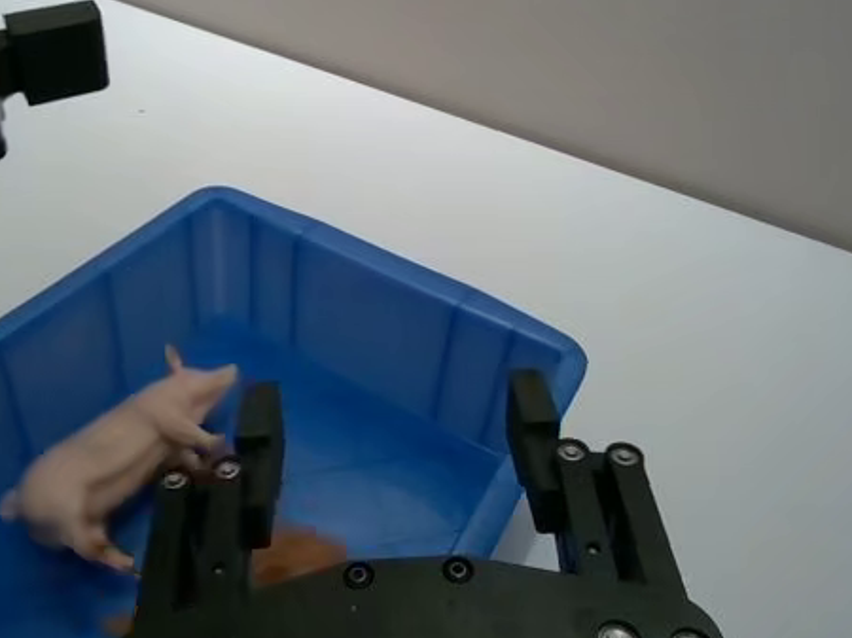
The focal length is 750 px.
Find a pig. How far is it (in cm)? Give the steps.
Location: (88, 476)
Edges: (59, 546), (183, 366)
Apparent size = sqrt((183 - 59)^2 + (546 - 366)^2) = 219 px
True size ≈ 7.6 cm
Distance = focal length * true size / apparent size = 750 * 7.6 / 219 = 26.0 cm
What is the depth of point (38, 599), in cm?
24.7
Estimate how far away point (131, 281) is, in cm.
29.5
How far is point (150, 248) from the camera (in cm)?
30.0
